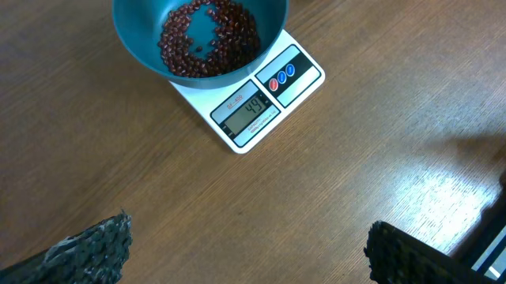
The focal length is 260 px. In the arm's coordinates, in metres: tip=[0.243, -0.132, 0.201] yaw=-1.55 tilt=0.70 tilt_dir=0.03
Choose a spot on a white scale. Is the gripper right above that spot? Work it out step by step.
White scale: pixel (243, 109)
Going straight down, the gripper lands at: (253, 214)
Offset right in the image: about -0.013 m
Offset up in the image: about 0.123 m
Image right, in the arm's axes = (cos(yaw), sin(yaw)) = (cos(-1.55), sin(-1.55)) = (0.021, -1.000)
Image up, in the arm's axes = (-sin(yaw), cos(yaw)) = (1.000, 0.021)
Move = offset right * image right + offset up * image up = -0.013 * (0.021, -1.000) + 0.123 * (1.000, 0.021) = (0.123, 0.016) m
Target = tip + move = (0.243, -0.132) + (0.123, 0.016) = (0.366, -0.116) m
Distance to move = sqrt(0.123^2 + 0.016^2) = 0.124 m
Lined up (within 0.02 m)? 0.124 >= 0.02, so no
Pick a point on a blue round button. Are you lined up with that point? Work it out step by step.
Blue round button: pixel (290, 68)
Going straight down, the gripper lands at: (253, 214)
Offset right in the image: about 0.045 m
Offset up in the image: about 0.178 m
Image right, in the arm's axes = (cos(yaw), sin(yaw)) = (cos(-1.55), sin(-1.55)) = (0.021, -1.000)
Image up, in the arm's axes = (-sin(yaw), cos(yaw)) = (1.000, 0.021)
Move = offset right * image right + offset up * image up = 0.045 * (0.021, -1.000) + 0.178 * (1.000, 0.021) = (0.179, -0.041) m
Target = tip + move = (0.243, -0.132) + (0.179, -0.041) = (0.422, -0.173) m
Distance to move = sqrt(0.179^2 + (-0.041)^2) = 0.184 m
Lined up (within 0.02 m)? 0.184 >= 0.02, so no
